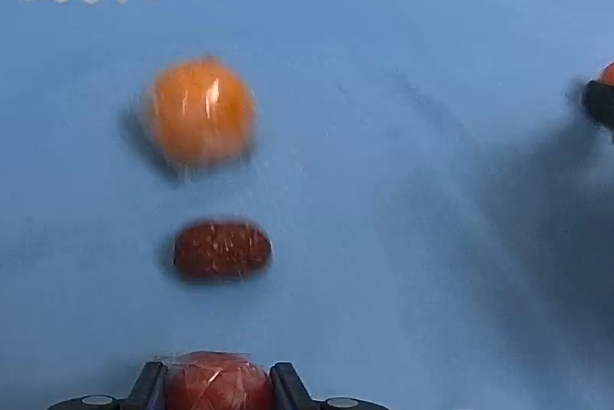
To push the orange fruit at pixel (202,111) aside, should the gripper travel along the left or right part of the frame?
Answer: left
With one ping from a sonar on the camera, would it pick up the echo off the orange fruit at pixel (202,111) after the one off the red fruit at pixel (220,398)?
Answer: yes
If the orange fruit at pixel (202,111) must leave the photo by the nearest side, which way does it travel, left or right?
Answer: left
